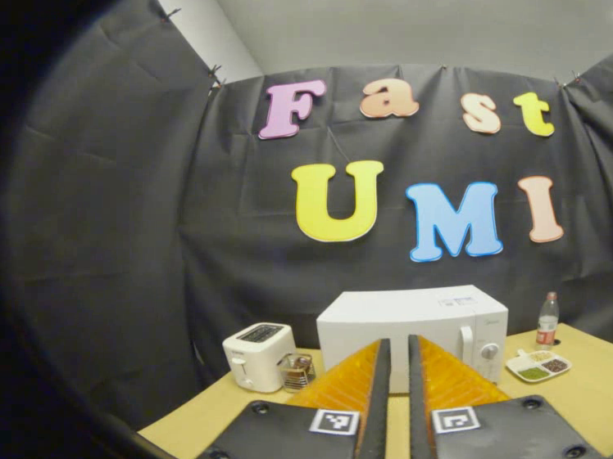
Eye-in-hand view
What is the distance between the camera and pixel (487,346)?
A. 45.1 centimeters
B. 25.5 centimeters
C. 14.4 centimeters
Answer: A
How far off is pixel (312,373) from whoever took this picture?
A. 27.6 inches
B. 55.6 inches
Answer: A
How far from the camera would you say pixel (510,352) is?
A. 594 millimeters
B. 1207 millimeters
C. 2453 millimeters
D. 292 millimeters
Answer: A
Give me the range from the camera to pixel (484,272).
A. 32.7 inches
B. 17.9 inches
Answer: A
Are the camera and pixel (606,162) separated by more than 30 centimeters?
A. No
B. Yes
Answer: B
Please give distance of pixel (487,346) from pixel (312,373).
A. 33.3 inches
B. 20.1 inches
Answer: B
